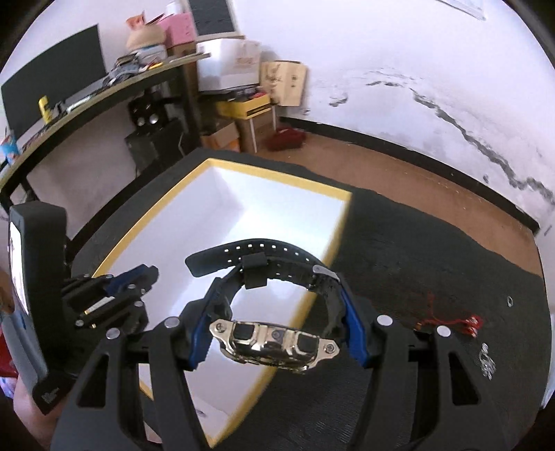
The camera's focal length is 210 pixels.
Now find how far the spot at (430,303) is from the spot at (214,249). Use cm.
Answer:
It comes to 32.1 cm.
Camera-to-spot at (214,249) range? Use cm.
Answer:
I'd estimate 11.7 cm.
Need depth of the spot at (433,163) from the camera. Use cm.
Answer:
116.3 cm.
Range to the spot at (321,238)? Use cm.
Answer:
Maybe 34.4 cm.
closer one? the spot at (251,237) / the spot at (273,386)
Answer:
The spot at (273,386) is nearer the lens.
